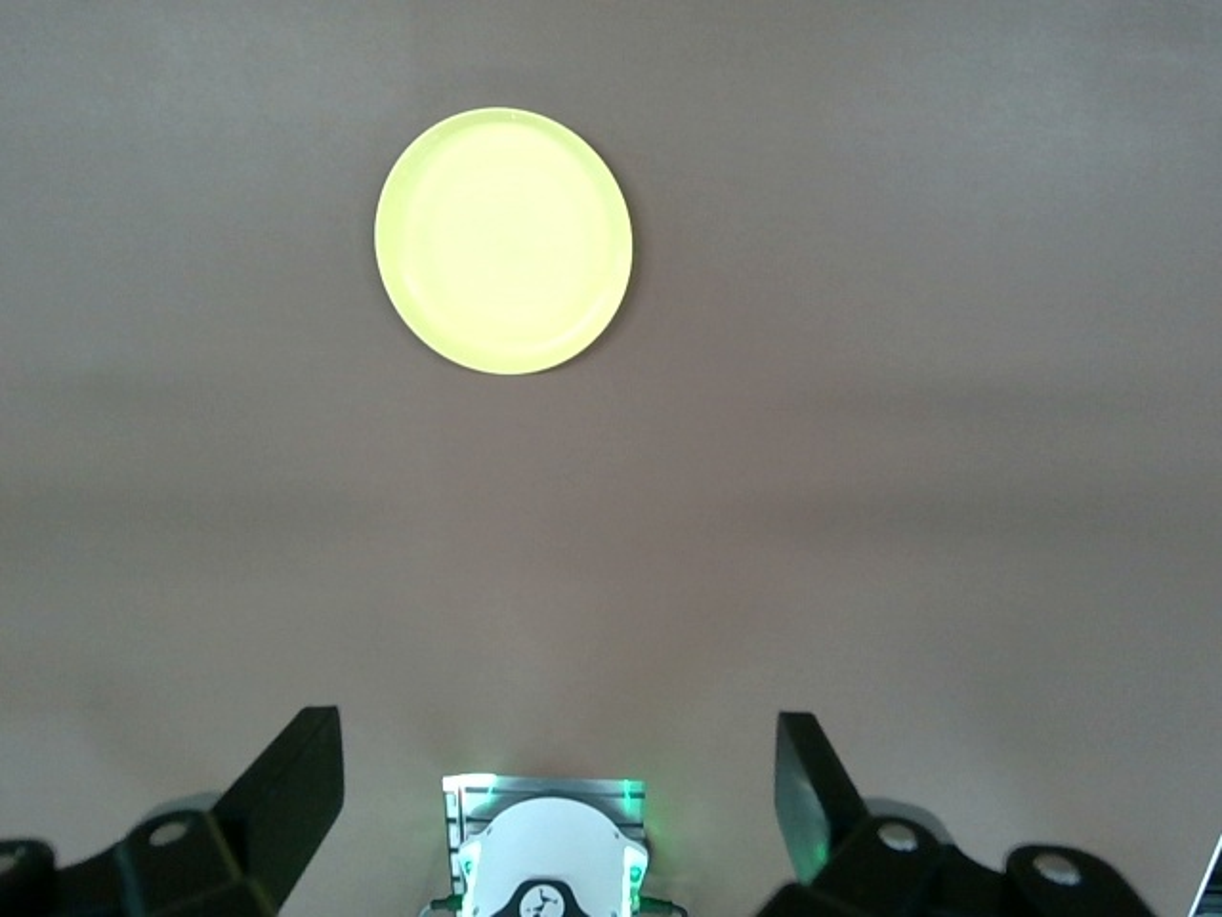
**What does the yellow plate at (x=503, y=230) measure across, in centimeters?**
It measures about 18.5 cm.

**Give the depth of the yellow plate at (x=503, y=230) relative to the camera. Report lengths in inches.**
The yellow plate at (x=503, y=230) sits about 21.2 in away.

